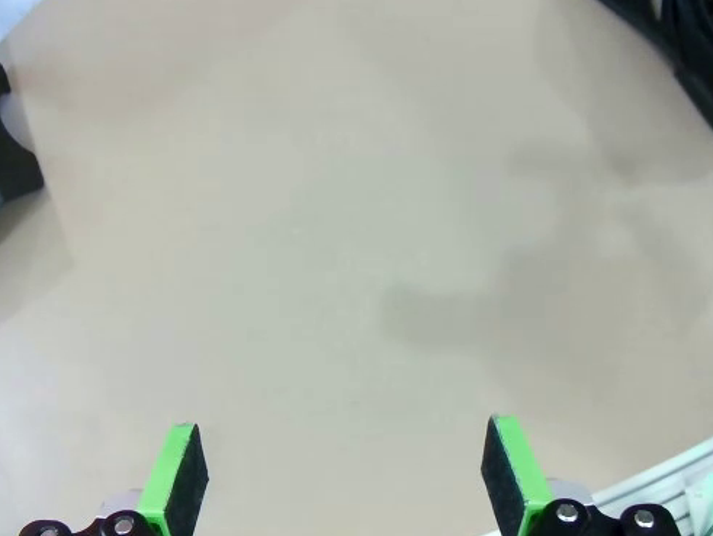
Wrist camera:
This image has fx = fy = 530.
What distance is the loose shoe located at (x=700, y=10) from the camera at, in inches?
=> 8.7 inches.
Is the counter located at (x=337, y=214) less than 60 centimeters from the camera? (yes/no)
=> Yes.
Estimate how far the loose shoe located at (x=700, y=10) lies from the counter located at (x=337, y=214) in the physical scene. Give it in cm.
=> 26.7 centimeters.
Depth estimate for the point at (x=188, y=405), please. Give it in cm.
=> 39.8 centimeters.
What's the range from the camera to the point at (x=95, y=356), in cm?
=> 41.6 centimeters.
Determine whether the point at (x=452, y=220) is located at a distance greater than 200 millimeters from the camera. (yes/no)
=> Yes.
